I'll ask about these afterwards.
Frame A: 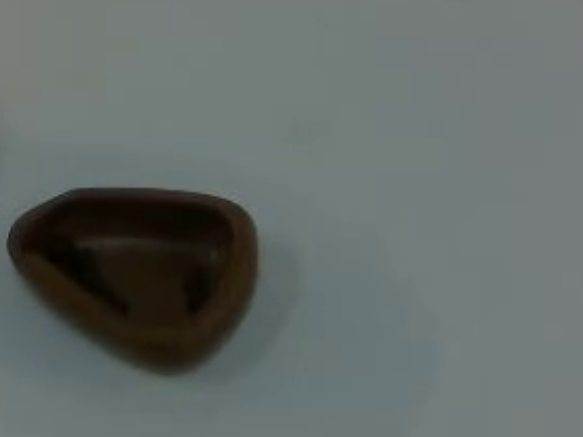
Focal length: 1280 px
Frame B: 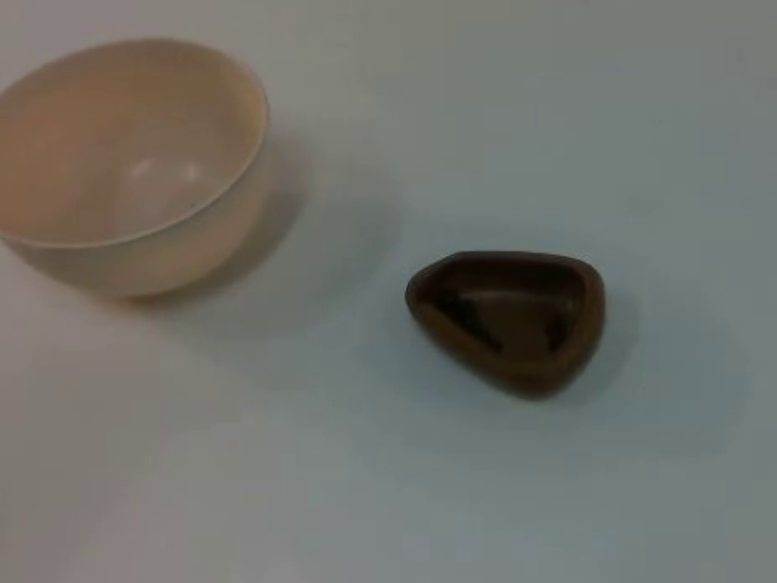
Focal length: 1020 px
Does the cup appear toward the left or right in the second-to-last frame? left
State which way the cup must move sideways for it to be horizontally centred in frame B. left
